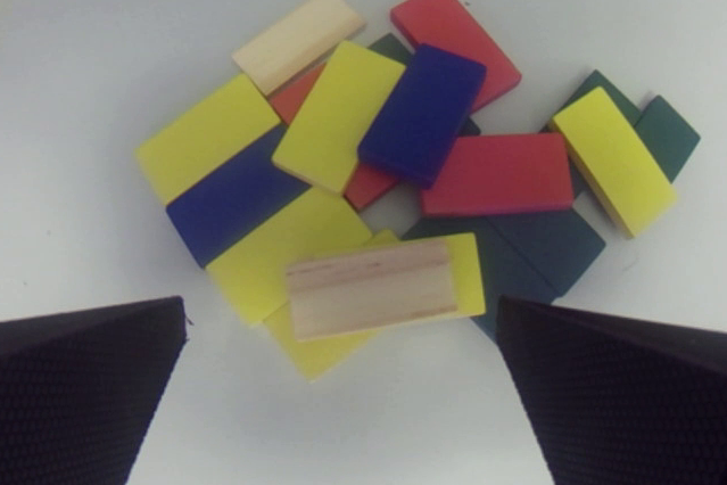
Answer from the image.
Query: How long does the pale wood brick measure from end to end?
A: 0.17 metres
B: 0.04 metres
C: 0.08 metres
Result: B
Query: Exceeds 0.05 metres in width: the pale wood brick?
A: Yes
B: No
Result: B
